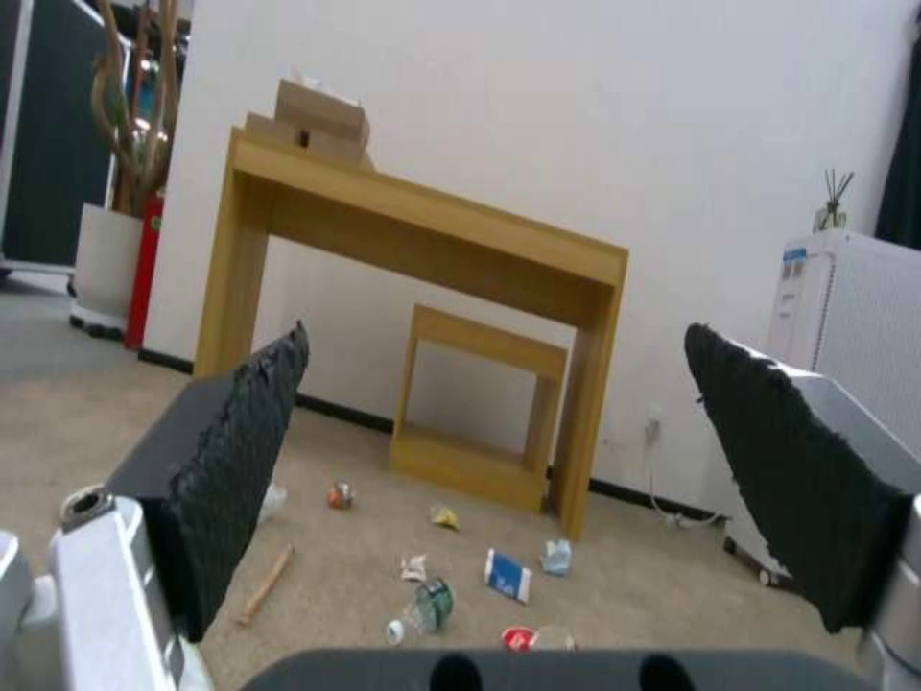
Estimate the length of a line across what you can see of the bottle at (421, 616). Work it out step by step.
True size ≈ 7.3 cm
Opposite edges: (408, 605), (438, 629)
Size in pixels = √((438 - 408)² + (629 - 605)²) = 38 px
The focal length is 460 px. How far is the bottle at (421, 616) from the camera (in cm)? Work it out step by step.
Distance from the camera = focal length · true size / size in pixels = 460 · 7.3 / 38 = 88.4 cm
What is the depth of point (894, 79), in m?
2.27
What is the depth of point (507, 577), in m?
1.16
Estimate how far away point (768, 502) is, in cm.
10.2
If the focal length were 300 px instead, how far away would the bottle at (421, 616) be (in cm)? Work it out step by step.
Distance from the camera = focal length · true size / size in pixels = 300 · 7.3 / 38 = 57.6 cm
